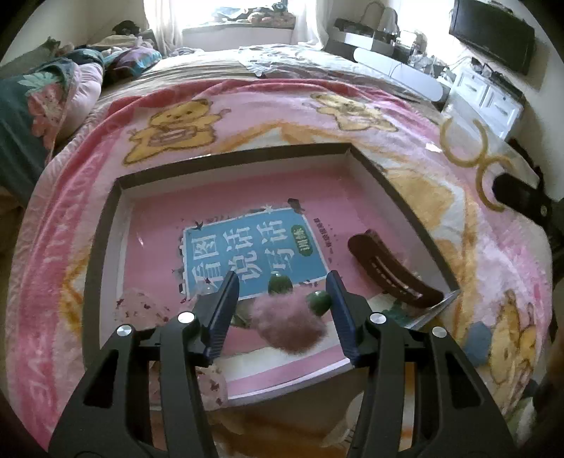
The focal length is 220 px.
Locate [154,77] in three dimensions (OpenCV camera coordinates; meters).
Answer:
(-0.545, -0.629, 0.650)

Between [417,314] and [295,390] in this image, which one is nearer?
[295,390]

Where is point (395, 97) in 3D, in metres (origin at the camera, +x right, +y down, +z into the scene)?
(0.386, -0.432, 0.572)

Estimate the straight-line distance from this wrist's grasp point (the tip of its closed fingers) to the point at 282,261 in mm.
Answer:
57

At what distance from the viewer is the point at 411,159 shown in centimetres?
33.1

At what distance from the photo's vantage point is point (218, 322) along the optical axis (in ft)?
0.26

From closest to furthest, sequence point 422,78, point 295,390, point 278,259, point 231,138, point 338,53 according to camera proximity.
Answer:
point 295,390 → point 278,259 → point 231,138 → point 422,78 → point 338,53

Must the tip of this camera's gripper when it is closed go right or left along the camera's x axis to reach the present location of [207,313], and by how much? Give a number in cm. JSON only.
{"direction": "left", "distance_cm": 3.1}

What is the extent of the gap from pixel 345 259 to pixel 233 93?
1.494 ft

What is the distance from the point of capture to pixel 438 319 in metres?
0.16

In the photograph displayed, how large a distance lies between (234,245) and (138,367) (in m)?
0.14

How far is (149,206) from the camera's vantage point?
215 millimetres

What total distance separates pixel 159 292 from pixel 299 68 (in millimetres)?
740

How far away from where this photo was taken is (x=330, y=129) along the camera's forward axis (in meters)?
0.36

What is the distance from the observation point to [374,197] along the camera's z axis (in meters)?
0.24

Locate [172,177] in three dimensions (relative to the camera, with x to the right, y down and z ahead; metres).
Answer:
(-0.124, -0.054, 0.221)

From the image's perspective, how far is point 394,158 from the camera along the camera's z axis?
1.069 ft

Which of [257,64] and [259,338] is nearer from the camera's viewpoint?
[259,338]

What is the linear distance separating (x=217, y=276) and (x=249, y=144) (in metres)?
0.21

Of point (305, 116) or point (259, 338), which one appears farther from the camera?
point (305, 116)

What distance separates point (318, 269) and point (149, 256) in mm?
159

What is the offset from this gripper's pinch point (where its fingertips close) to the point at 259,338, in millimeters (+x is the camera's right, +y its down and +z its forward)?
(-16, 50, 15)

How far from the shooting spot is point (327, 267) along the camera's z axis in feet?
0.62

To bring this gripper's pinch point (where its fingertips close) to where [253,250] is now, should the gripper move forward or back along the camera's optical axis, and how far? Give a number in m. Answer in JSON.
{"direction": "forward", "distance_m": 0.061}

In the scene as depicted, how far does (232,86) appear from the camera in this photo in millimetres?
459

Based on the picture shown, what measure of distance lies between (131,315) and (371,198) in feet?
0.88

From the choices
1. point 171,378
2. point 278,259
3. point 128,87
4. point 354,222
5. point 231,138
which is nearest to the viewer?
point 171,378
